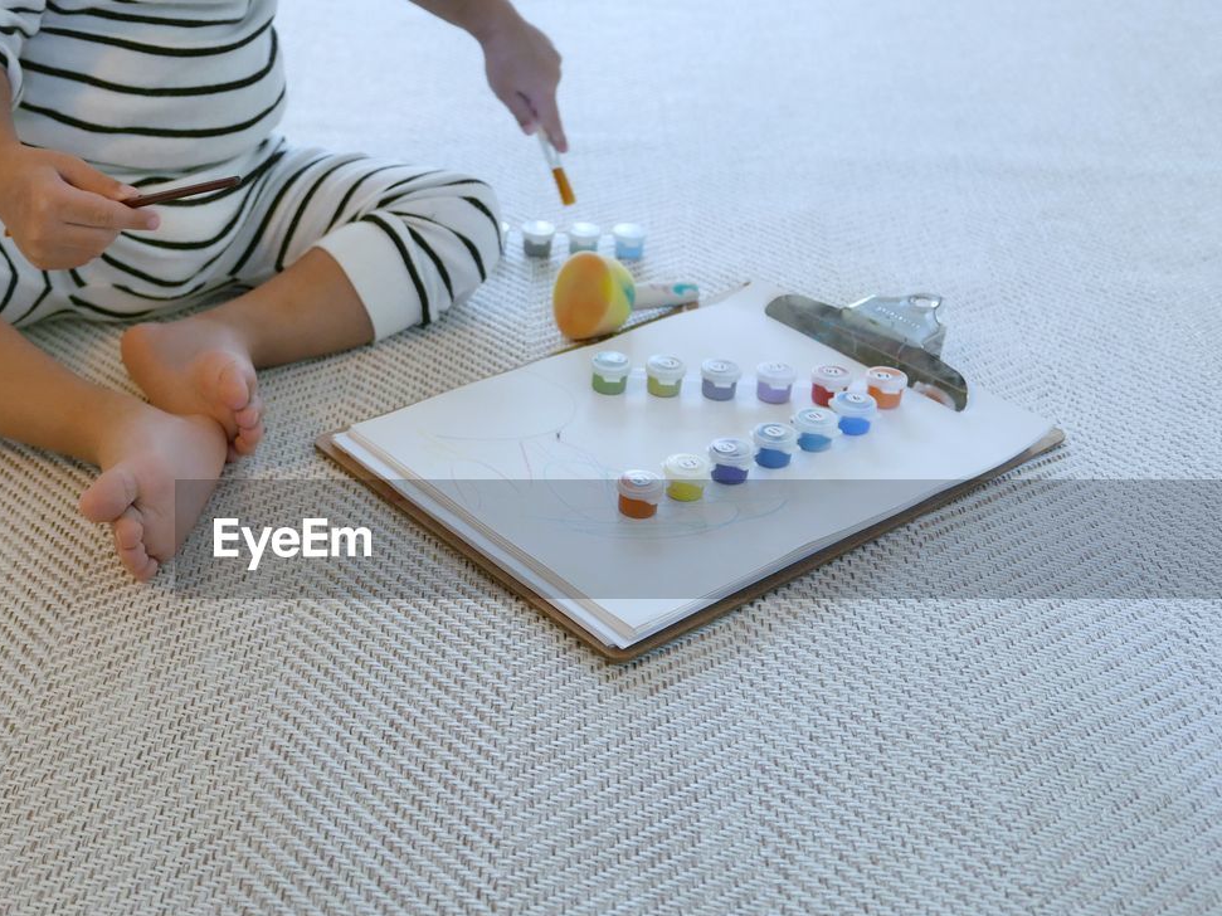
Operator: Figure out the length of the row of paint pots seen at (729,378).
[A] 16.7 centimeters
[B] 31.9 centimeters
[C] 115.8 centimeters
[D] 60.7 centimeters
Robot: A
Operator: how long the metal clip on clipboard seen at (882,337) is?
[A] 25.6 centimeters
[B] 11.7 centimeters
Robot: B
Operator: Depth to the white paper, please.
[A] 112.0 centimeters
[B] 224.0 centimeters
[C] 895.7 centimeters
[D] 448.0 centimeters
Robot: A
